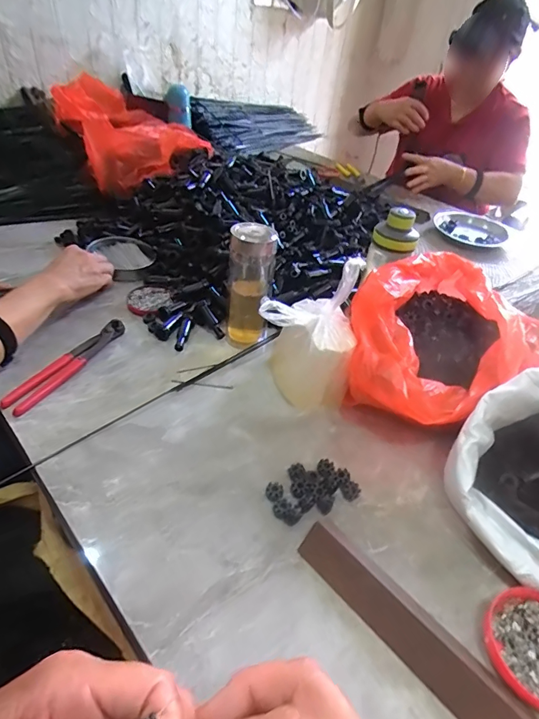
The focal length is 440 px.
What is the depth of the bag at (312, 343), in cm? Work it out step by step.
Opposite edges: (351, 257), (333, 406)
Actual size ~ 19.3 cm
Apparent size = sqrt((351 - 333)**2 + (406 - 257)**2) = 150 px
Distance = focal length * actual size / apparent size = 440 * 19.3 / 150 = 56.6 cm
